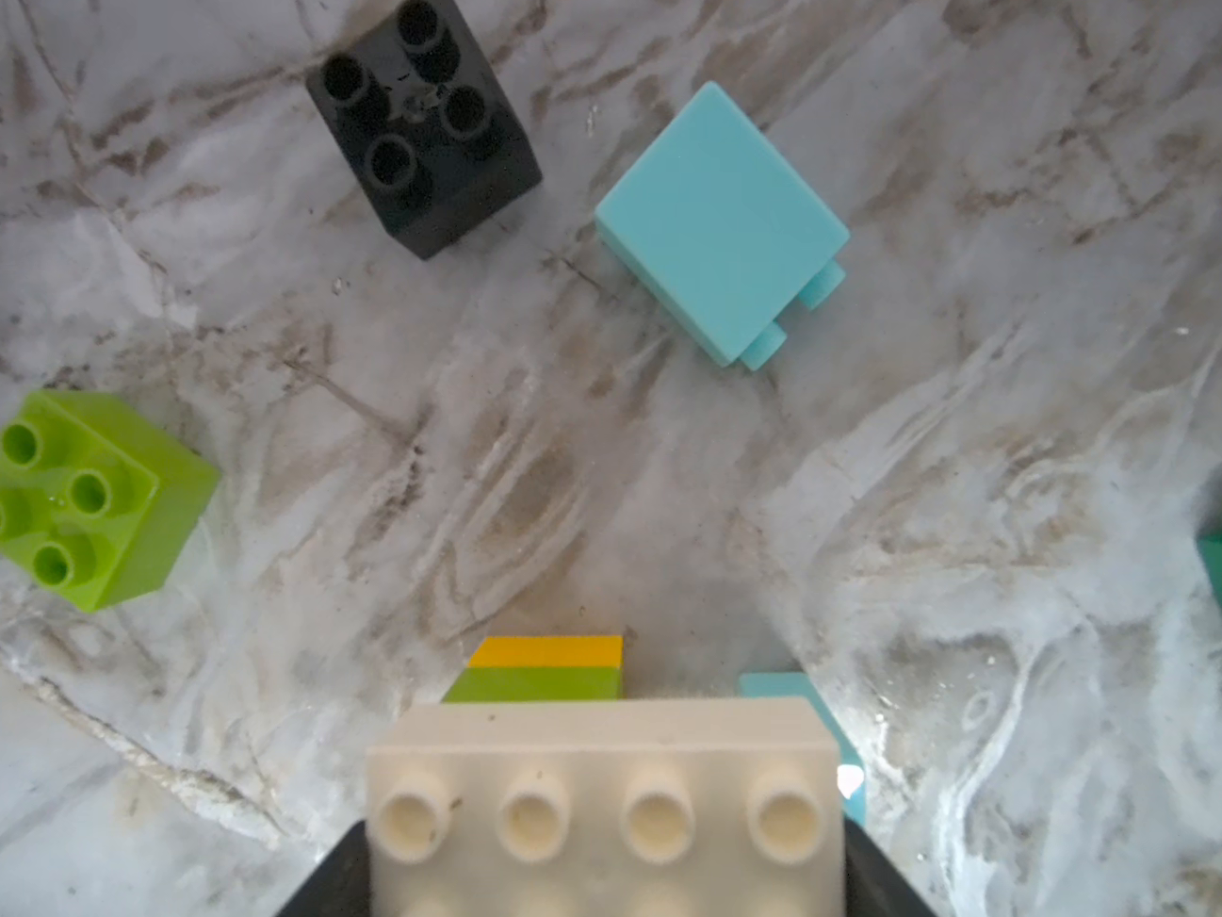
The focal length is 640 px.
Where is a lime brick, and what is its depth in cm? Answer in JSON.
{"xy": [91, 501], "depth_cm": 12.6}
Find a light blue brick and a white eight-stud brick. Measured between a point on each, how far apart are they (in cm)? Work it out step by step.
Light blue brick: pixel (719, 217), depth ≈ 12.0 cm
White eight-stud brick: pixel (599, 765), depth ≈ 8.4 cm
Difference in the image plane ≈ 8.5 cm
Depth difference = 12.0 − 8.4 = 3.6 cm
Distance = √(difference in the image plane² + depth difference²) = √(8.5² + 3.6²) = 9.2 cm
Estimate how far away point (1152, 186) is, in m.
0.13
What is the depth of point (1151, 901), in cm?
14.3
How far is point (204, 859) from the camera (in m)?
0.15
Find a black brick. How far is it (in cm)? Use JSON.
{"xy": [425, 118], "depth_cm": 11.9}
